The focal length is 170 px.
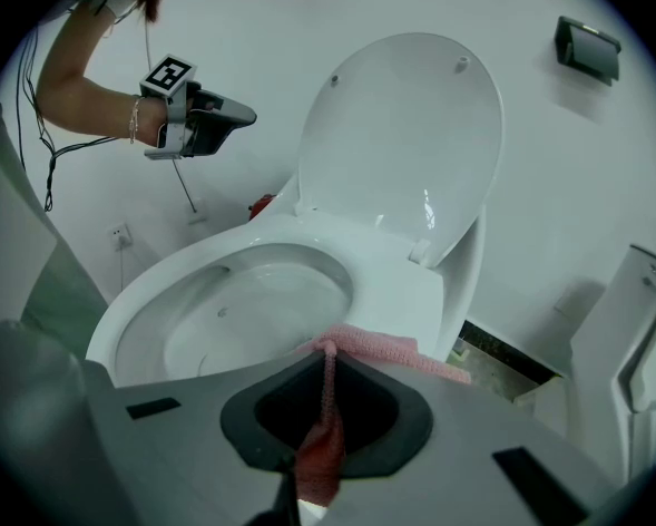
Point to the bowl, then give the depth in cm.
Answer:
(235, 309), 29.9 cm

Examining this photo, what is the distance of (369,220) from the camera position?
28.2 centimetres

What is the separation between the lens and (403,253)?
0.690 ft

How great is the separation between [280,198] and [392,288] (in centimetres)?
32.4

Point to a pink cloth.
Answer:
(382, 344)

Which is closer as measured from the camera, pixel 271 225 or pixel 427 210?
pixel 427 210

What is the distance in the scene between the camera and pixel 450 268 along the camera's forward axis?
0.177 meters

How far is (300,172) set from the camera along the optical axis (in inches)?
14.03

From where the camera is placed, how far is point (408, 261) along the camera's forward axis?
0.647 ft

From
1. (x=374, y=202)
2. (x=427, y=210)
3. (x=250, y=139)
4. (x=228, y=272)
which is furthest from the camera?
(x=250, y=139)

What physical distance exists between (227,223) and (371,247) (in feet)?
2.522

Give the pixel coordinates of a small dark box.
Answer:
(587, 47)

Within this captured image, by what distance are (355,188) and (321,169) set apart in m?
0.095

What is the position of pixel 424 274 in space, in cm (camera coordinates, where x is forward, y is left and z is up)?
(17.5, -11.0, -1.3)

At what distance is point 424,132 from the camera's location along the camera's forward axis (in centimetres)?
19.1

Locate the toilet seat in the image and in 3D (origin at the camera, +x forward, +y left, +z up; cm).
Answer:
[402, 301], at (15.2, -7.2, -3.7)

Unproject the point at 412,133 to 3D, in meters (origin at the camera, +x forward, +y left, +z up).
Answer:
(0.203, -0.126, 0.197)

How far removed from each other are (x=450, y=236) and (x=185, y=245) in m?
0.921

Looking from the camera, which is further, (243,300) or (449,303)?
(243,300)

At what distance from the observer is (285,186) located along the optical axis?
1.225ft

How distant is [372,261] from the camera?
20.9cm
